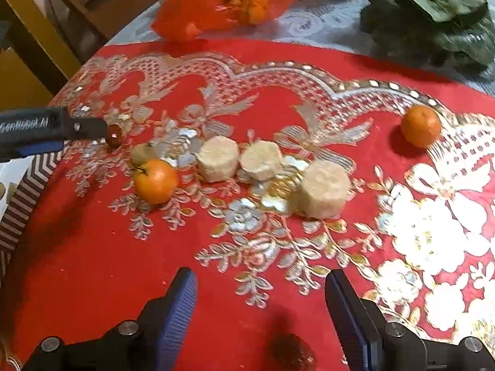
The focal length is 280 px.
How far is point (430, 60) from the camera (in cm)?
22.5
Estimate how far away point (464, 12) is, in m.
0.157
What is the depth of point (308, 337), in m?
0.151
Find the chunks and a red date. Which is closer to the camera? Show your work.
Chunks: pixel (262, 162), depth ~ 19.6 cm
Red date: pixel (294, 357), depth ~ 13.7 cm
Comparison: 13.7 < 19.6
Answer: red date
